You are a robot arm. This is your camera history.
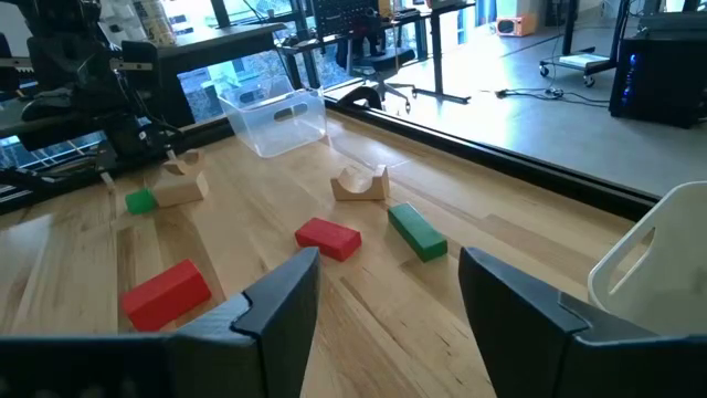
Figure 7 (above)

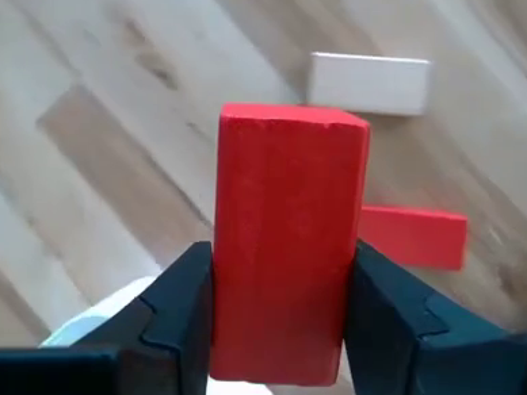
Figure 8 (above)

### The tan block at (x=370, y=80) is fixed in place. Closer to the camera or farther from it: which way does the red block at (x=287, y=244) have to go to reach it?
farther

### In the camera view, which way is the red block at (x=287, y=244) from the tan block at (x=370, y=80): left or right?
left

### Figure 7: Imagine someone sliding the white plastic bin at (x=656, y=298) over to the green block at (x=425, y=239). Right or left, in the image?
left

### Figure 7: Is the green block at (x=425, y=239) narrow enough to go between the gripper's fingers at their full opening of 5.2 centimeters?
yes

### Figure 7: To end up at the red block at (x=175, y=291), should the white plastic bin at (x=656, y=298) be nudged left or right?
left

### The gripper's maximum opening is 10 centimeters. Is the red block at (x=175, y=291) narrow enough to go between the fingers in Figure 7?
yes

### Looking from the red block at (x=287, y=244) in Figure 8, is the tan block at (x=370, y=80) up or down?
up

